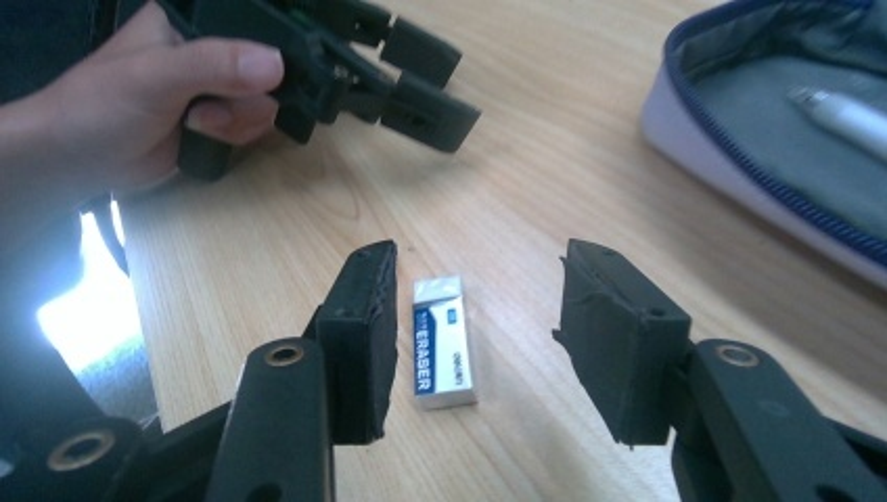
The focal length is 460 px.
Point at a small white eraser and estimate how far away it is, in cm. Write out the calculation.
Position in the image: (444, 339)
Edge pixels: (430, 278), (447, 407)
Size in the image = sqrt((447 - 430)**2 + (407 - 278)**2) = 130 px
Real size ~ 4.4 cm
Depth = focal length * real size / size in the image = 460 * 4.4 / 130 = 15.6 cm
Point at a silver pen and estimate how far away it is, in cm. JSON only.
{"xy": [835, 111], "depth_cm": 17.2}
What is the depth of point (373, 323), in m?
0.074
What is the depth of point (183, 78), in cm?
16.9
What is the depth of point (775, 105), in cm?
18.6
